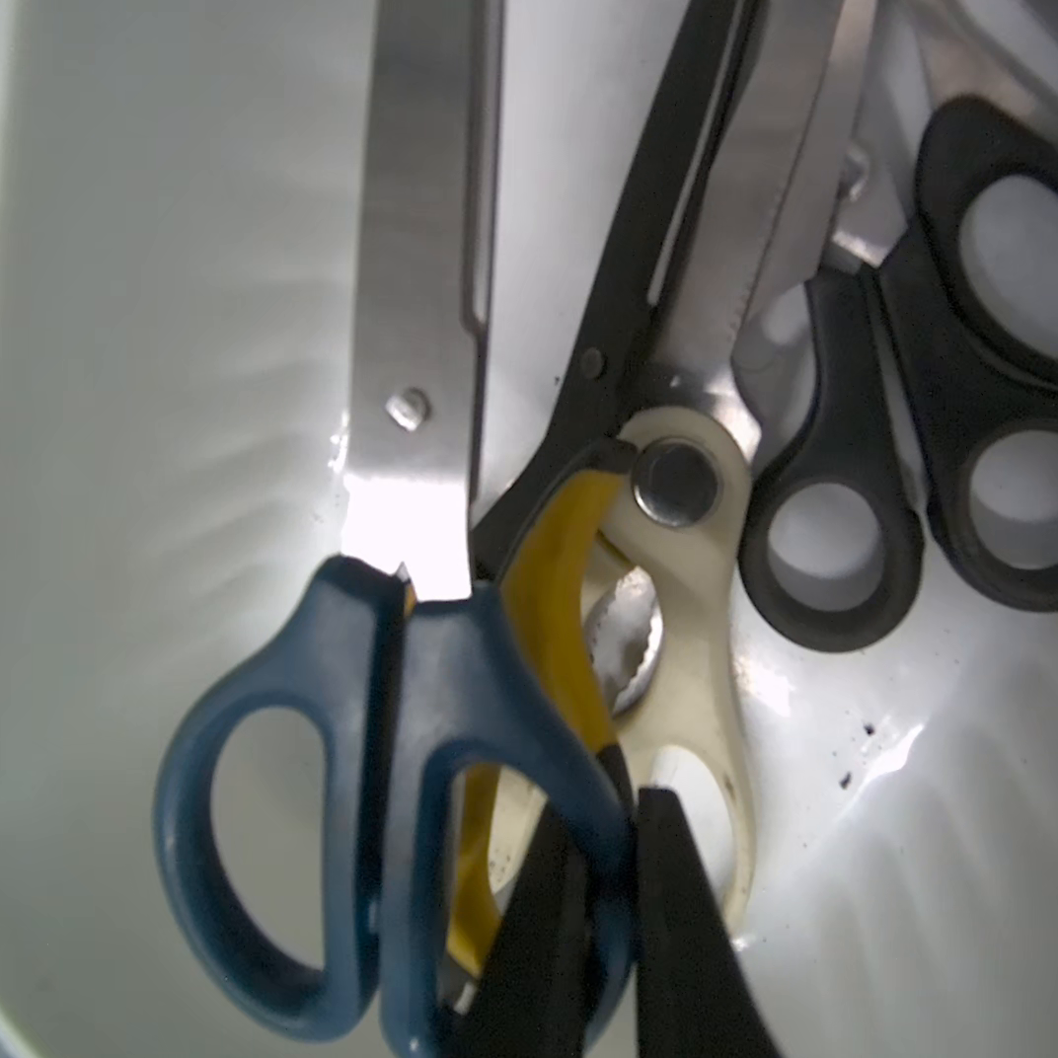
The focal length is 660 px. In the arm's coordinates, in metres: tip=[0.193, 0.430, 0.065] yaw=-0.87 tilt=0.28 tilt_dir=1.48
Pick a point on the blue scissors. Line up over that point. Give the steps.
Blue scissors: at (420, 697)
Spot straight below the gripper: (634, 704)
Gap right in the picture ≈ -0.023 m
Gap up in the picture ≈ 0.027 m
Picture right, in the arm's axes = (cos(yaw), sin(yaw)) = (cos(-0.87), sin(-0.87)) = (0.645, -0.764)
Picture up, in the arm's axes = (-sin(yaw), cos(yaw)) = (0.764, 0.645)
Move = gap right × picture right + gap up × picture up = -0.023 × (0.645, -0.764) + 0.027 × (0.764, 0.645) = (0.006, 0.035) m
Target = tip + move = (0.193, 0.430) + (0.006, 0.035) = (0.199, 0.465) m
Length of the move = √(0.006² + 0.035²) = 0.036 m
Already lined up (within 0.02 m)? 0.036 ≥ 0.02, so no
